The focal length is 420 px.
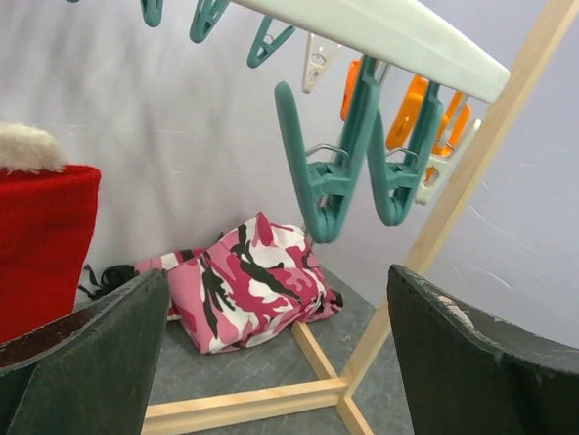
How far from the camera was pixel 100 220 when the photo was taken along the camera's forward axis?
55.8 cm

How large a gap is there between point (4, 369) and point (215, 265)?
574mm

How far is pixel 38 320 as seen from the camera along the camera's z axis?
11.0 cm

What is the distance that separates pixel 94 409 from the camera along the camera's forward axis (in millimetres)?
87

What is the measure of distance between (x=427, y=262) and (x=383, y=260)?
38.3cm

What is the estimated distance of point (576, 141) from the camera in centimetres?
60.8

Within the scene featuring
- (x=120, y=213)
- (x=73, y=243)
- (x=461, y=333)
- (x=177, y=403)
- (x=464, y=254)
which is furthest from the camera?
(x=464, y=254)

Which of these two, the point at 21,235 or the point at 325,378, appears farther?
the point at 325,378

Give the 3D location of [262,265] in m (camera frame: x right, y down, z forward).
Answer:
(-0.043, 0.077, 0.670)

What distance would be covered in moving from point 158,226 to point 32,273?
54.8 centimetres

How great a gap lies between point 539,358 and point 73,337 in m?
0.087

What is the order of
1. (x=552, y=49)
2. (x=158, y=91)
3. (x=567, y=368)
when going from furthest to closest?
(x=158, y=91), (x=552, y=49), (x=567, y=368)

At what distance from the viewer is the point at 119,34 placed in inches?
18.12

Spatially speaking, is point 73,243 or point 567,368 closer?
point 567,368

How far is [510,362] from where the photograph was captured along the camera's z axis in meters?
0.071

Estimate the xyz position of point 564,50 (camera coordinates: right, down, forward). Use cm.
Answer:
(39.3, -23.8, 60.8)

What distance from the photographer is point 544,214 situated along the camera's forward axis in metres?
0.640

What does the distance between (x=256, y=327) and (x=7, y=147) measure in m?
0.527

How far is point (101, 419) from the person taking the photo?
0.296ft

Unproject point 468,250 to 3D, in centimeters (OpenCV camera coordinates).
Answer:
(30.3, 5.6, 71.7)

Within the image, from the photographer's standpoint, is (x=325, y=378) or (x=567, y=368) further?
(x=325, y=378)

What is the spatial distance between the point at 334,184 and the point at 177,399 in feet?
1.426

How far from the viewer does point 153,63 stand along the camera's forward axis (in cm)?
50.4
